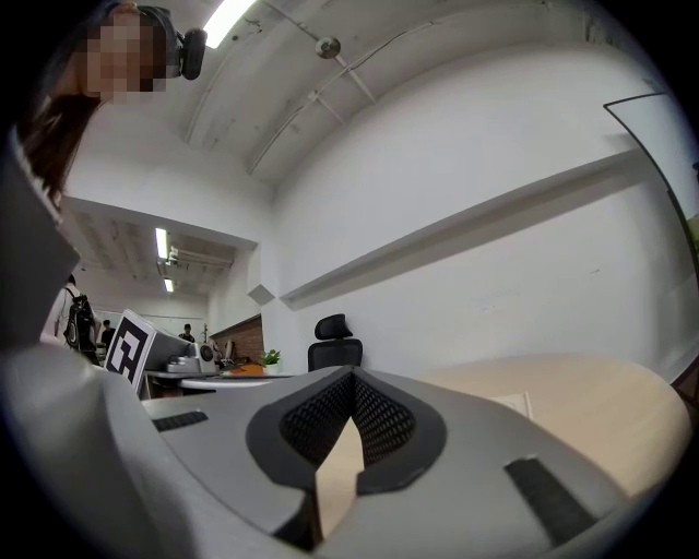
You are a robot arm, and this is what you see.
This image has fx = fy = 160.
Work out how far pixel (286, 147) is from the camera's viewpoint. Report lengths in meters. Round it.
The depth is 1.61m.
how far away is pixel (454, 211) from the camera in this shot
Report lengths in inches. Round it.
Depth: 28in.
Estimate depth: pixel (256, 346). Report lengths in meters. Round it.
About 2.36m from the camera.
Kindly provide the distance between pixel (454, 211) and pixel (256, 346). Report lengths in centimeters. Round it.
It comes to 300cm.
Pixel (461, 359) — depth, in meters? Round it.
That's 0.73m.
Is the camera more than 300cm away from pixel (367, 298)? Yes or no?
No
